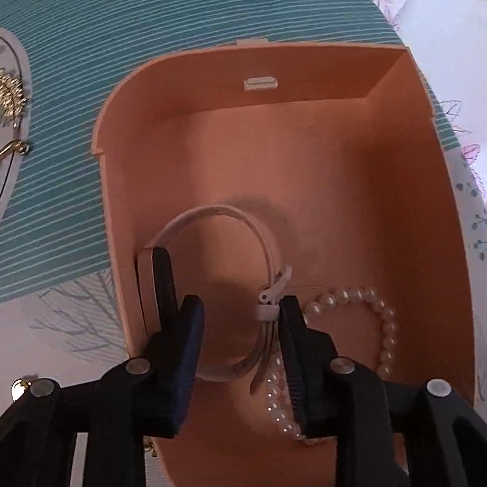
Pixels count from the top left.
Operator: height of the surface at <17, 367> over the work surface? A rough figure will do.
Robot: 0 inches
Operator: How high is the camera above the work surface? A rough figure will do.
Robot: 6 inches
